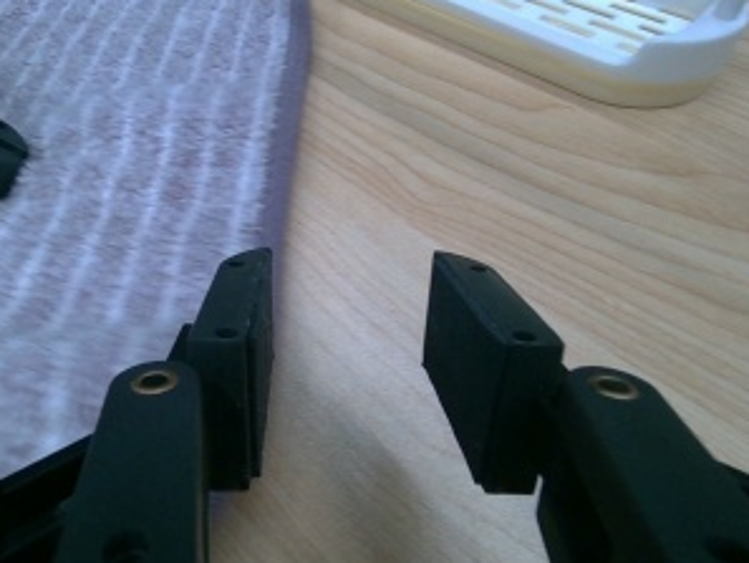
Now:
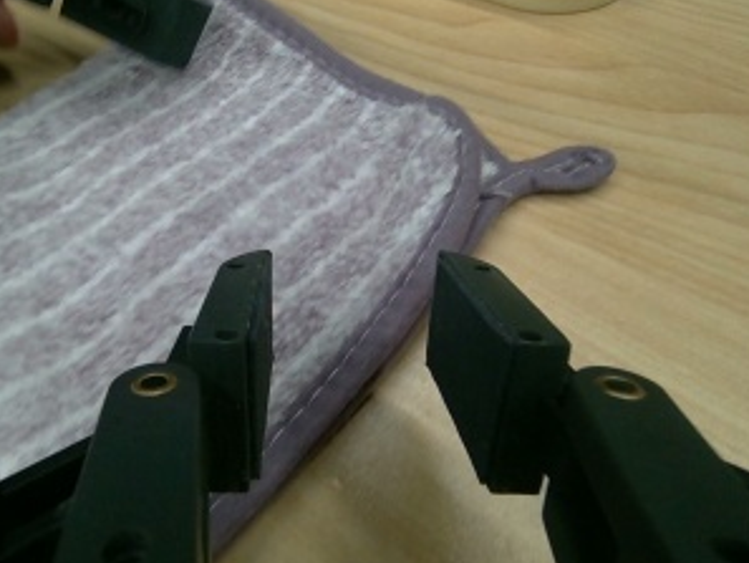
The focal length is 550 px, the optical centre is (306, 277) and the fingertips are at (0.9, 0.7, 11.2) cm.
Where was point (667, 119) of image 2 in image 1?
out of view
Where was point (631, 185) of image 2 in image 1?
[708, 313]
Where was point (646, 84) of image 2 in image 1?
[727, 198]
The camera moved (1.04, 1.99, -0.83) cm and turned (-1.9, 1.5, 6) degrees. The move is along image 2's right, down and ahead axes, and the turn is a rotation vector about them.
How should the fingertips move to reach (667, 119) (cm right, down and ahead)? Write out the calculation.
Match in image 1: out of view, so can't triangulate
Depth ≈ 16.9 cm
Right of the camera = (x - centre x) × depth / focal length = (667 - 306) × 16.9 / 550 = 11.1 cm
Down from the camera = (y - centre y) × depth / focal length = (119 - 277) × 16.9 / 550 = -4.9 cm
Offset = (right, down, depth) - fingertips = (11.1, -4.9, 16.9) - (0.9, 0.7, 11.2) = (10.2, -5.6, 5.7) cm
Between the fingers? no
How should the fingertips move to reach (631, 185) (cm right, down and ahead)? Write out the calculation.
Match in image 1: (708, 313)
Lens distortion: small
With the camera's turn undone = (708, 313) rotated by (1.9, -1.5, -6) degrees = (687, 254)
Parallax in y = 254 - 185 = 69 px
Pixels from centre = 254 - 277 = -23 px
Depth = (focal length × move down - pixels from centre × move ahead) / parallax = (550 × 1.99 - (-23) × (-0.83)) / 69 = (1094.5 - 19.09) / 69 = 1075.41 / 69 = 15.6 cm
Right of the camera = (x - centre x) × depth / focal length = (631 - 306) × 15.6 / 550 = 9.2 cm
Down from the camera = (y - centre y) × depth / focal length = (185 - 277) × 15.6 / 550 = -2.6 cm
Offset = (right, down, depth) - fingertips = (9.2, -2.6, 15.6) - (0.9, 0.7, 11.2) = (8.3, -3.3, 4.4) cm
Between the fingers? no
